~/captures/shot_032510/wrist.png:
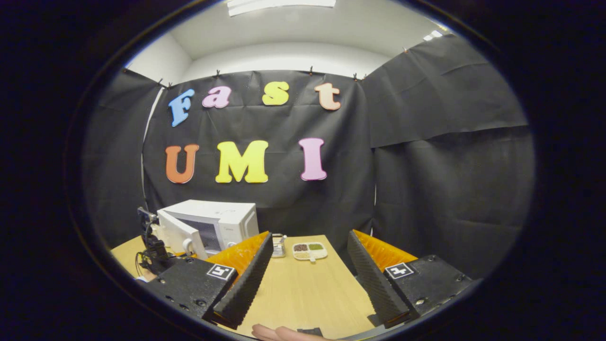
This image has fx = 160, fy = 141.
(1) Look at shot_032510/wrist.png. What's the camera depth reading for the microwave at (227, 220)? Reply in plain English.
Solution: Its depth is about 46.2 centimetres.
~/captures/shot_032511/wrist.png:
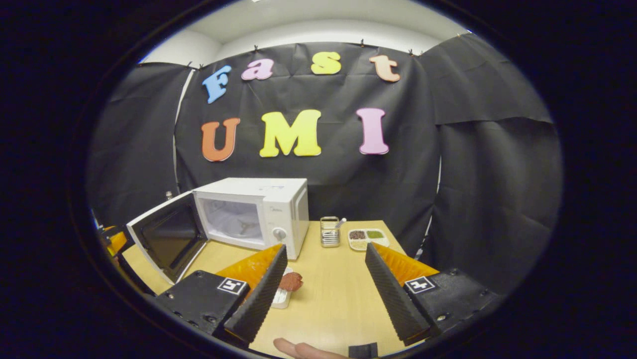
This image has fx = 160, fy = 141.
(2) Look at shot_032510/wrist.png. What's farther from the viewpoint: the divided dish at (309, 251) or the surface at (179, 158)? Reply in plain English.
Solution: Probably the surface at (179, 158).
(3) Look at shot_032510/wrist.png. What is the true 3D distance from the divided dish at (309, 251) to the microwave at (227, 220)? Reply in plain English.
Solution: Around 39.9 centimetres.
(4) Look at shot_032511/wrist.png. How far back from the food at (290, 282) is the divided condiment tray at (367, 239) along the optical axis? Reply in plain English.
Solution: It's 27.7 centimetres farther away.
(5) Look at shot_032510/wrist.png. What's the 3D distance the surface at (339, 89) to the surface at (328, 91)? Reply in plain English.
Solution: Close to 10.5 centimetres.
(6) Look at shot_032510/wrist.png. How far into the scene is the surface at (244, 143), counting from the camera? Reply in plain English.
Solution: Somewhere near 92.2 centimetres.
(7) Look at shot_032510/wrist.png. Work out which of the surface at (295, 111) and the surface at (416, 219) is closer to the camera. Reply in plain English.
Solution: The surface at (416, 219) is nearer.
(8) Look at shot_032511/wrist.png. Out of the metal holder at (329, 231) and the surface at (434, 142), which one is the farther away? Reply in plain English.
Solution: Farther: the surface at (434, 142)
